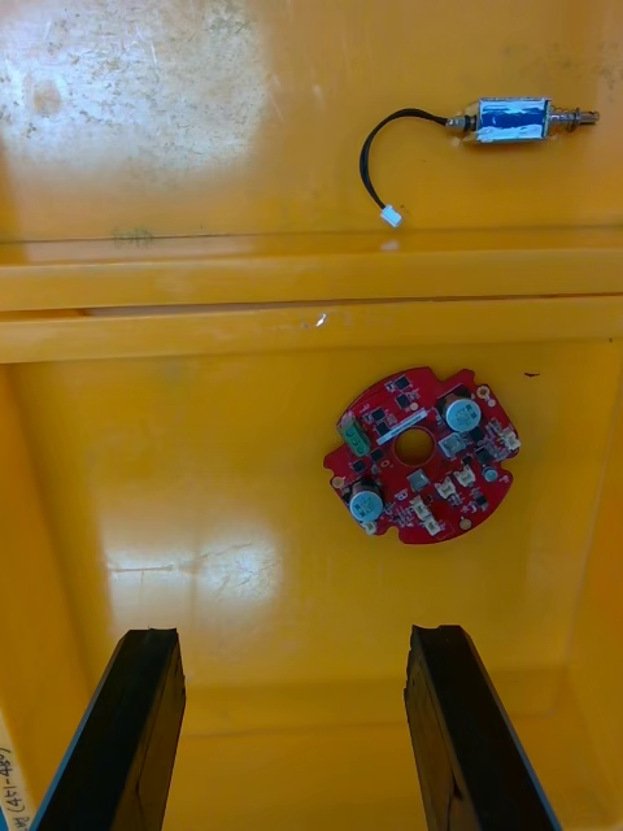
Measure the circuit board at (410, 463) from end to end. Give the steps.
Real size ≈ 9.0 cm
Edges: (343, 503), (502, 410)
Apparent size = √((502 − 343)² + (503 − 410)²) = 184 px
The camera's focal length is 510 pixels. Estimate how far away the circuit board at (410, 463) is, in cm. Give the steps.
Distance from the camera = focal length × real size ÷ apparent size = 510 × 9.0 ÷ 184 = 24.9 cm
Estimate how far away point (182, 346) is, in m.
0.177
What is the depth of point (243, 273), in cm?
16.8
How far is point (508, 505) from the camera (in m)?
0.276
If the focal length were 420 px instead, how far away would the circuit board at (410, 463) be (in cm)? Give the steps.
Distance from the camera = focal length × real size ÷ apparent size = 420 × 9.0 ÷ 184 = 20.5 cm
